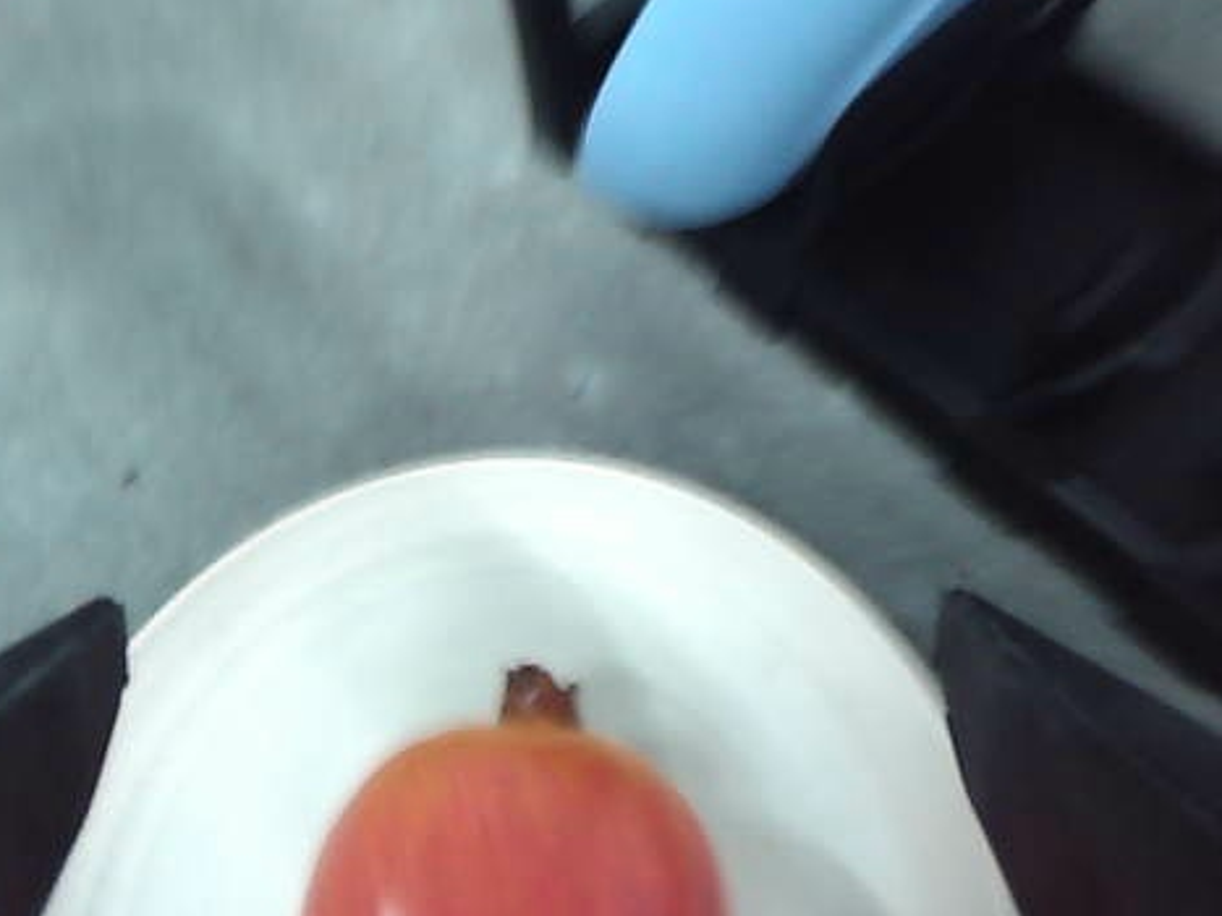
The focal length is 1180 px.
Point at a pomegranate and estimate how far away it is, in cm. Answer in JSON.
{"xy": [514, 851], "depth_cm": 18.8}
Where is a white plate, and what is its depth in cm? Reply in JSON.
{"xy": [349, 634], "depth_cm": 27.2}
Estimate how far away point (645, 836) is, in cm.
19.3
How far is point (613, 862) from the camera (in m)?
0.188
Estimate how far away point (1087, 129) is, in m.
0.299
